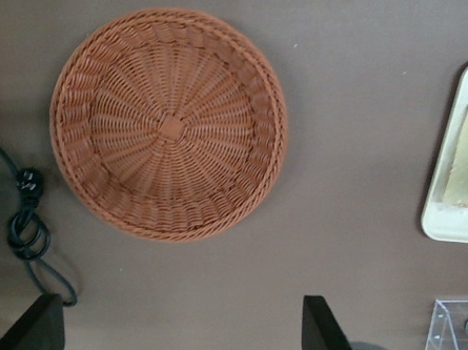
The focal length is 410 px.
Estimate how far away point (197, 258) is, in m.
0.615
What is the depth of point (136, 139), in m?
0.548
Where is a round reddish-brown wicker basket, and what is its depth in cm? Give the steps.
Position in the image: (167, 108)
Opposite edges: (51, 124), (286, 124)
Apparent size = 286 - 51 = 235 px
Actual size: about 29.0 cm
Depth = focal length * actual size / apparent size = 410 * 29.0 / 235 = 50.6 cm
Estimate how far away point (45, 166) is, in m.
0.568
